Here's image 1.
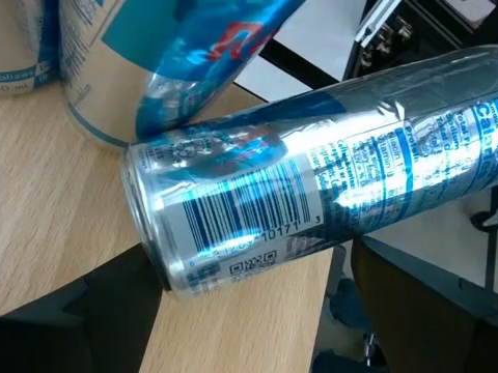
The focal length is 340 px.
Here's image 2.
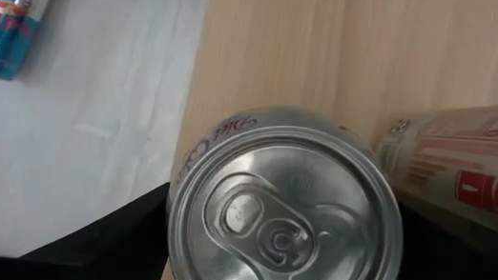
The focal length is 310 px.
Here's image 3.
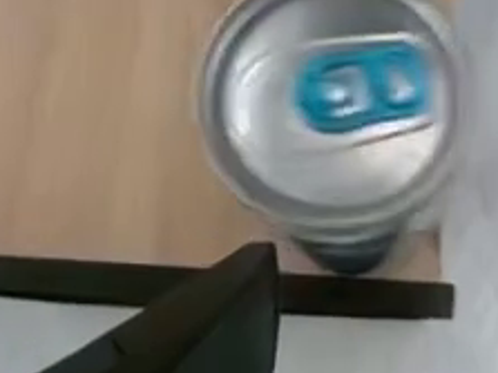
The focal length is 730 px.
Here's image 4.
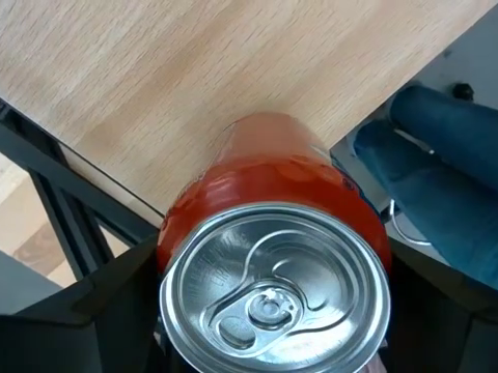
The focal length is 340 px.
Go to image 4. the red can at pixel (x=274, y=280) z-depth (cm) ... 8.0
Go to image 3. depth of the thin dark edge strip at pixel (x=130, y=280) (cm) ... 23.8
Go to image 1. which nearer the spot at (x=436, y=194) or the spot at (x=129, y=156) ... spot at (x=129, y=156)
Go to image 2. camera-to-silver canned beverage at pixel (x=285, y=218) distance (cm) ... 8.2
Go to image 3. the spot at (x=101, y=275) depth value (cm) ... 24.0
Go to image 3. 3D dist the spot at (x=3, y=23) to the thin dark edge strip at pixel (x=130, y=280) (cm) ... 12.5
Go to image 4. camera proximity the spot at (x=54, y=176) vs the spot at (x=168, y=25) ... spot at (x=168, y=25)
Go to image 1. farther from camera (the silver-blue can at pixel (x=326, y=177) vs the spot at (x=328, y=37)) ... spot at (x=328, y=37)
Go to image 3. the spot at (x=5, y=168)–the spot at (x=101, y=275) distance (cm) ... 7.3
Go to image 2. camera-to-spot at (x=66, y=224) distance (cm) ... 33.5
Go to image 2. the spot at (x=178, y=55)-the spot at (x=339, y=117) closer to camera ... spot at (x=339, y=117)
